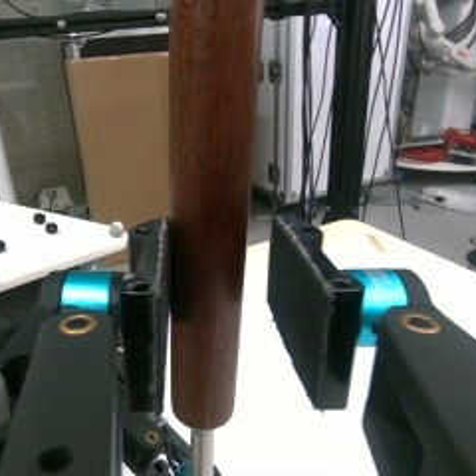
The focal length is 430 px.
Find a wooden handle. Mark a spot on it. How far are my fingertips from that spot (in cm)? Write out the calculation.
Where the fingertips would meet: pixel (210, 262), depth ≈ 11.2 cm
Wooden handle: pixel (215, 26), depth ≈ 8.1 cm
Forward = object depth - fingertip depth = 8.1 - 11.2 = -3.1 cm
Right of the fingertips ≈ -0.2 cm
Down from the fingertips ≈ -4.6 cm
Total distance = √(forward² + right² + down²) = √((-3.1)² + (-0.2)² + (-4.6)²) = 5.6 cm
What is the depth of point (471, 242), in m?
1.992
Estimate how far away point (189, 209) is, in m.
0.094
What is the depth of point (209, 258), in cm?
9.6
